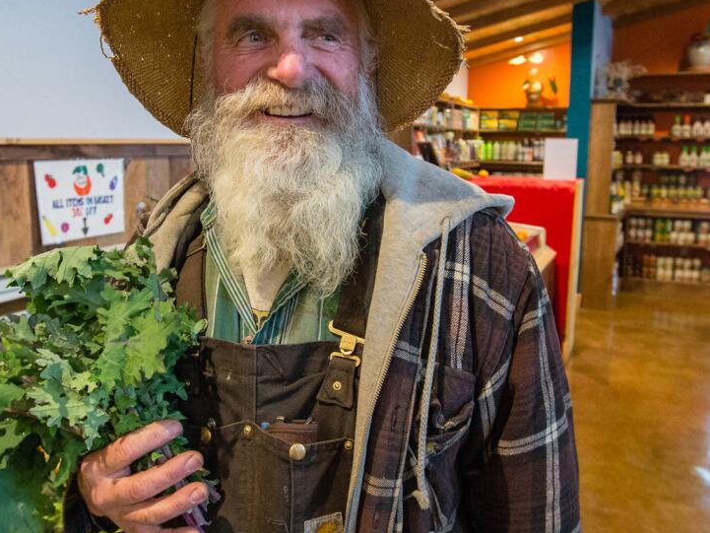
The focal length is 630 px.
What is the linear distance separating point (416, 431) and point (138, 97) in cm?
99

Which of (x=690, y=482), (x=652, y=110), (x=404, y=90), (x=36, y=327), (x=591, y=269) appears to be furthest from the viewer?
(x=652, y=110)

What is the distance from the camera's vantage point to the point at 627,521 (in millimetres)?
3100

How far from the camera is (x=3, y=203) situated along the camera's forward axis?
104 inches

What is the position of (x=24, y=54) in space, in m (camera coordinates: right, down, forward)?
(-1.45, -0.93, 2.70)

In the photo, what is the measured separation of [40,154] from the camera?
9.16 ft

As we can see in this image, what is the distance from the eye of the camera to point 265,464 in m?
0.98

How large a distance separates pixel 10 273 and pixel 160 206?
1.20 feet

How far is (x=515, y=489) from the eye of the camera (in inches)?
40.4

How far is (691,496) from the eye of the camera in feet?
10.9

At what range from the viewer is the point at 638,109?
348 inches

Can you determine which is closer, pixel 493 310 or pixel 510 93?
pixel 493 310

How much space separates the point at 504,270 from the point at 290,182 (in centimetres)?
39

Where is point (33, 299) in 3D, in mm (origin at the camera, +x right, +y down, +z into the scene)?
(-480, 50, 919)

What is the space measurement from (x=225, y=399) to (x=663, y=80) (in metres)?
9.30

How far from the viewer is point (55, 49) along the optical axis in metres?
2.85

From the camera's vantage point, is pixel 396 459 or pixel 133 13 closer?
pixel 396 459

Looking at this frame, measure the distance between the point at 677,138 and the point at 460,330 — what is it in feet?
28.8

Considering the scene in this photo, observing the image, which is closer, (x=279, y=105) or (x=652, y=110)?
(x=279, y=105)

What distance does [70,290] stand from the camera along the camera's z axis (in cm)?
90

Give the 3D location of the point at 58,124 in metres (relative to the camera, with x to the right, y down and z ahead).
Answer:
(-1.39, -0.67, 2.89)

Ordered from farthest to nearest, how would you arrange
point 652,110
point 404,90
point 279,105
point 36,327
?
1. point 652,110
2. point 404,90
3. point 279,105
4. point 36,327

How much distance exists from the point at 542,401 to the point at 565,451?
0.10 meters
